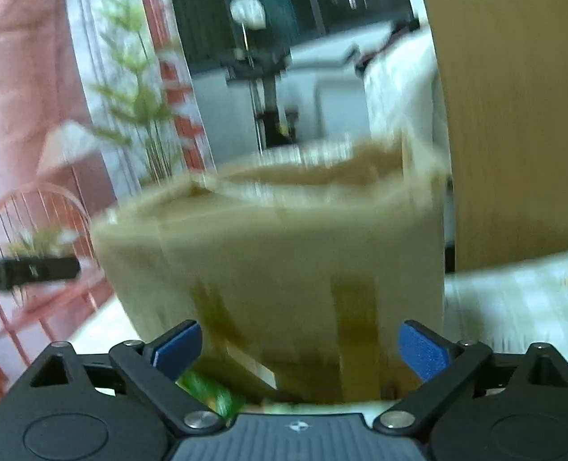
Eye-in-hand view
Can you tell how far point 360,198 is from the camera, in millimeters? roughly 174 millimeters
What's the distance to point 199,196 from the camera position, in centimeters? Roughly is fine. roughly 42 centimeters
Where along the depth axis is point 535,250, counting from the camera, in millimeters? roughly 479 millimeters
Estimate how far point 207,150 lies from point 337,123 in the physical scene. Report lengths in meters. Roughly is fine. roughly 0.57 meters
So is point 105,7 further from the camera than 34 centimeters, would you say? yep
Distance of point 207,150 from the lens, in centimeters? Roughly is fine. roughly 115 centimeters
